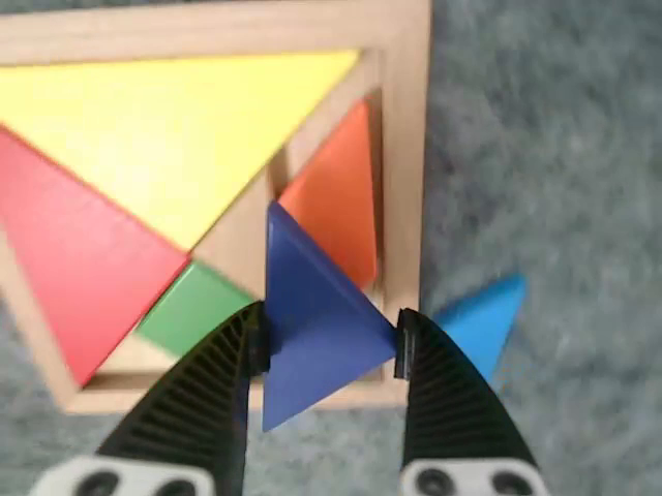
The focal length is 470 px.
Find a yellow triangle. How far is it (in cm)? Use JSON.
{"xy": [169, 136], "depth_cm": 12.0}
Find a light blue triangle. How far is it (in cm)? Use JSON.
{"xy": [479, 320], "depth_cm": 14.3}
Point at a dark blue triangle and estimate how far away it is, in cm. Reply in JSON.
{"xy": [329, 336], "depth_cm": 11.6}
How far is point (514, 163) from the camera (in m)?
0.127
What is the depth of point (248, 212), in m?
0.132
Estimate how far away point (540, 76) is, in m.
0.116
